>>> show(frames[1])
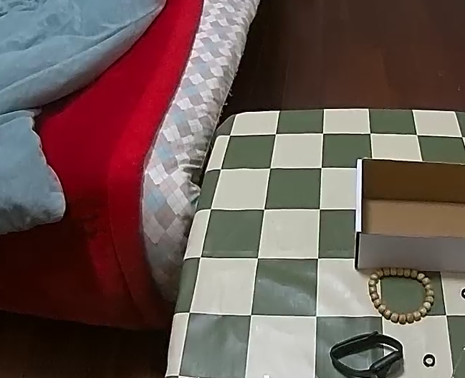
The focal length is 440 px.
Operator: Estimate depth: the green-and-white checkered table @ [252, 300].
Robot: I'd say 505 mm.
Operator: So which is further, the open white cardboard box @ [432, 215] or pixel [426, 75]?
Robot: Pixel [426, 75] is further away.
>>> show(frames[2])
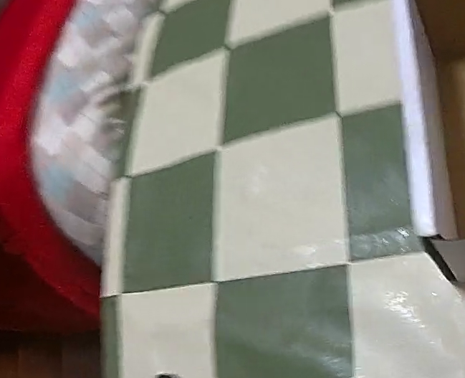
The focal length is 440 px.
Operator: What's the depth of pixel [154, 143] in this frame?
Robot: It's roughly 300 mm from the lens.
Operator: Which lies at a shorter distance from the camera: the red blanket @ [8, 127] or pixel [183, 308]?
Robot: The nearer one is pixel [183, 308].
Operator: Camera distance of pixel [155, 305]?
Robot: Somewhere near 250 mm.
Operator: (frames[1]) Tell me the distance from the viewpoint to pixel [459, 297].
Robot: That's 449 mm.
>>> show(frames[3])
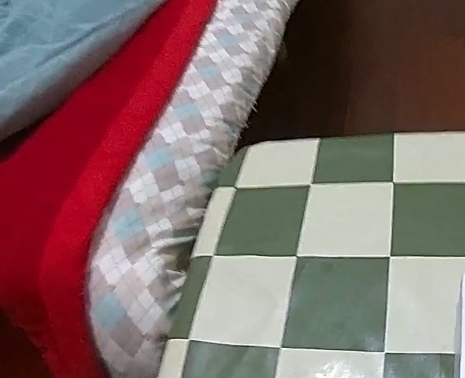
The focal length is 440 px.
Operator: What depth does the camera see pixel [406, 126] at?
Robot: 1056 mm from the camera.
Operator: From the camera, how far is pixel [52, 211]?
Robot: Pixel [52, 211] sits about 428 mm away.
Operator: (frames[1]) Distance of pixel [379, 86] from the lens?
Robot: About 1507 mm.
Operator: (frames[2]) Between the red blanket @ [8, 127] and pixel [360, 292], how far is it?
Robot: Roughly 332 mm in a straight line.
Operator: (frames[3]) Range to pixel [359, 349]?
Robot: Pixel [359, 349] sits about 279 mm away.
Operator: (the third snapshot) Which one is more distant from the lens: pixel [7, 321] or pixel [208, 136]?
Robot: Probably pixel [208, 136].
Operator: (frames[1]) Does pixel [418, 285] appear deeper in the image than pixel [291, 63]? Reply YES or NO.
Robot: NO
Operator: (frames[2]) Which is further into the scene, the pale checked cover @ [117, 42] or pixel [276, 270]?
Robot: The pale checked cover @ [117, 42].
